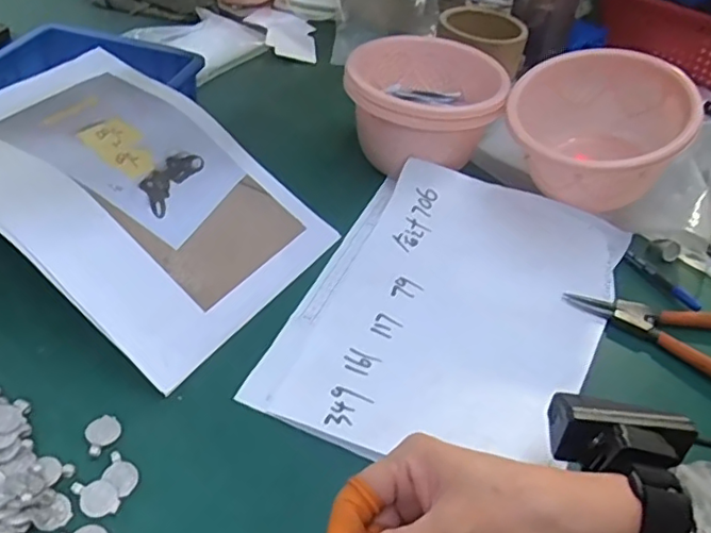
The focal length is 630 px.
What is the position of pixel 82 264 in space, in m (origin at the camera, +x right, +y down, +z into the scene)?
(-0.183, -0.002, 0.419)

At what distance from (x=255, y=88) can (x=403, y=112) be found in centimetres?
27.7

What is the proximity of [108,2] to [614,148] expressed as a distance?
0.693m

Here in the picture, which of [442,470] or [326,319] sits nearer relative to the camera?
[442,470]

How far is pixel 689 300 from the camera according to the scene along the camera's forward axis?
52.1cm

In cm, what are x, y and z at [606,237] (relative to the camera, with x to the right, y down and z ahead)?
(21.8, -2.5, 55.1)

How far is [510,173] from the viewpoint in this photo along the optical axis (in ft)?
2.137

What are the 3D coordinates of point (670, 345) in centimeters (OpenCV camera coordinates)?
(23.8, 5.9, 48.4)

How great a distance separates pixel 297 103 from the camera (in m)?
0.718

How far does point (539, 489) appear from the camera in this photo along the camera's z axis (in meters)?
0.288

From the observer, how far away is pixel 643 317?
49.9cm

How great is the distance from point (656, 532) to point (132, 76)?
525 mm

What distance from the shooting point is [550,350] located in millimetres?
470

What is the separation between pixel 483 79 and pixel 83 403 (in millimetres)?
461

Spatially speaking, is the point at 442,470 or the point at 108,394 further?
the point at 108,394

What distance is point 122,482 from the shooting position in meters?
0.360

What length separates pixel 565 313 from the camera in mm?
505

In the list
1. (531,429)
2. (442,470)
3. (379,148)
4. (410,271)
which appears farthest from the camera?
(379,148)

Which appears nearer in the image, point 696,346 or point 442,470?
point 442,470

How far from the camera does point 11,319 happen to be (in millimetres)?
441

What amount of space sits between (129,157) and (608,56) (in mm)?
435

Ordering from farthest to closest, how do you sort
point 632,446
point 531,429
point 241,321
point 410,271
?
point 410,271
point 241,321
point 531,429
point 632,446

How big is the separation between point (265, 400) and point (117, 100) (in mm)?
294
